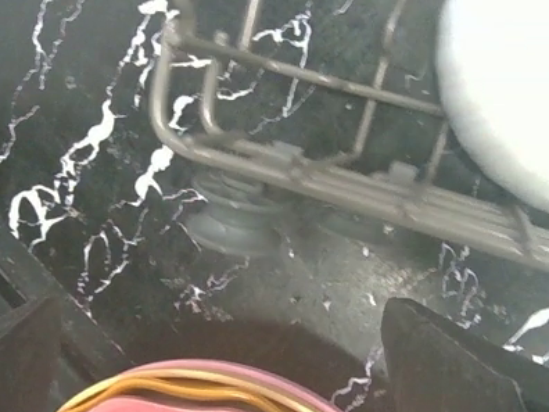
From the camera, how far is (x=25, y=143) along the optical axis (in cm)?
29.5

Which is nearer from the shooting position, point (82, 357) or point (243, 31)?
point (243, 31)

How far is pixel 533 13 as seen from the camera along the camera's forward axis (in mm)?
155

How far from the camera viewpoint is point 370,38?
23.9 centimetres

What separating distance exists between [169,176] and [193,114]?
0.03 meters

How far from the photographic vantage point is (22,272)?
0.31 meters

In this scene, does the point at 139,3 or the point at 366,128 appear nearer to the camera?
the point at 366,128

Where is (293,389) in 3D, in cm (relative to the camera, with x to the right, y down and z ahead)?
(0.7, 7.2, 23.5)

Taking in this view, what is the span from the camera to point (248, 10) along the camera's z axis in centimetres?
25.1

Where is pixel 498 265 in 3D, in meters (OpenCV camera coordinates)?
(0.085, 0.023, 0.237)

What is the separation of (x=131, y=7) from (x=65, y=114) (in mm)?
60

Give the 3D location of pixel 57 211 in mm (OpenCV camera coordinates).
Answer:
(-110, 3, 295)

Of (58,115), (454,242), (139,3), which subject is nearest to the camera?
(454,242)

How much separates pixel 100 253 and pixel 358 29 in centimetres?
15.8

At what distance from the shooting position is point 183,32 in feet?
0.86

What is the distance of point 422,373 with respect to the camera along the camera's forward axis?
120 millimetres

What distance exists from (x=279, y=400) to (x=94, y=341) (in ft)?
0.40

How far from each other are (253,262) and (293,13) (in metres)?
0.11

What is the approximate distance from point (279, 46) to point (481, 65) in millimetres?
102

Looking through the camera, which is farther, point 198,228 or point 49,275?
point 49,275

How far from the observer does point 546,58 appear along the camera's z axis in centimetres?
15.5

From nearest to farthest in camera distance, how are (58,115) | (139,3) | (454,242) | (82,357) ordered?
(454,242)
(139,3)
(58,115)
(82,357)

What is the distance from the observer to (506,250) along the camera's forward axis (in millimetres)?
235
